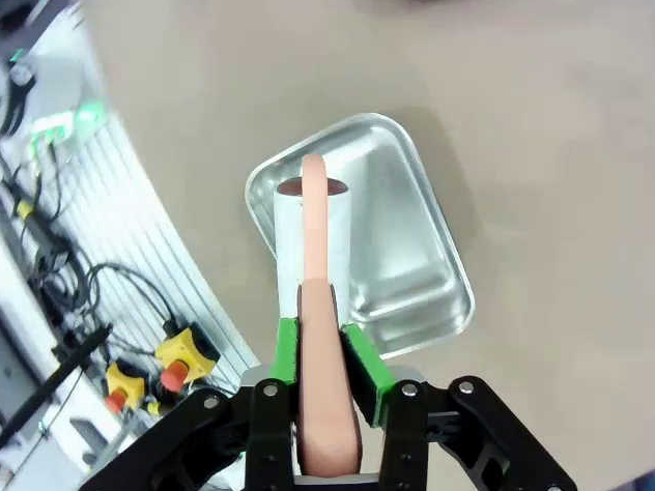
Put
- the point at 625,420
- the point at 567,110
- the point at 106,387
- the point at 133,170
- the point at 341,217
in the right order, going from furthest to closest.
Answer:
the point at 106,387, the point at 133,170, the point at 625,420, the point at 567,110, the point at 341,217

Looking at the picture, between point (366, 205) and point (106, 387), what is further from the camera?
point (106, 387)

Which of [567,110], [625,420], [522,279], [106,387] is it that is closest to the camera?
[567,110]

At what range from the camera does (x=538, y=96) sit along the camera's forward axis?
251mm

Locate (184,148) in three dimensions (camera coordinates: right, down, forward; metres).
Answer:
(-0.136, -0.093, 0.332)

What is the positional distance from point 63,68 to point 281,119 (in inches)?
17.21

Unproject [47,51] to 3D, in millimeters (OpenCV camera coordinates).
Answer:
(-486, -339, 453)

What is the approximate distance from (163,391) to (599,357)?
0.737 metres

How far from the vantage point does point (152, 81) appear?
0.312 metres

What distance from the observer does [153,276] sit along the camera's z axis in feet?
1.920

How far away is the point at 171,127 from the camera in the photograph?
32.6 centimetres

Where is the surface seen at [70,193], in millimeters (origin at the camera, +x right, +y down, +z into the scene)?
(-468, -97, 567)

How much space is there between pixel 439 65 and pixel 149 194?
45.4 centimetres

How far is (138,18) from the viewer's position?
0.290 m

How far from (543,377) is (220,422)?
14.83 inches

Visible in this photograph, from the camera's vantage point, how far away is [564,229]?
0.285 meters

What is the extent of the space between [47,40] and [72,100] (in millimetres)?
152

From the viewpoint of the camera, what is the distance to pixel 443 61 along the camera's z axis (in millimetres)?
260

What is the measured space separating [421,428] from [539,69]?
0.930ft

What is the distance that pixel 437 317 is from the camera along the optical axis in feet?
0.994

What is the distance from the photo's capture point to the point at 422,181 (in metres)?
0.255

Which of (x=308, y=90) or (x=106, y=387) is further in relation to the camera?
(x=106, y=387)

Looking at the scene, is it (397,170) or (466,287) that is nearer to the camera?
(466,287)
